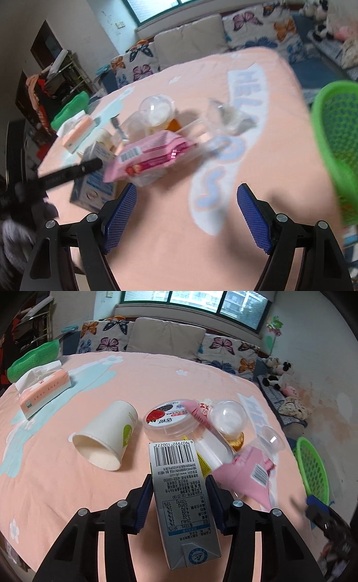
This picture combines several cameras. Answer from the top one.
Taking depth into account, the pink wrapper near (x=152, y=155) and the carton near (x=95, y=181) are 103 mm apart.
Taking depth into account, the point at (x=251, y=121) and the point at (x=273, y=169) are 95 mm apart.
Taking depth into account, the point at (x=152, y=47) and the point at (x=151, y=249) are 1361 mm apart.
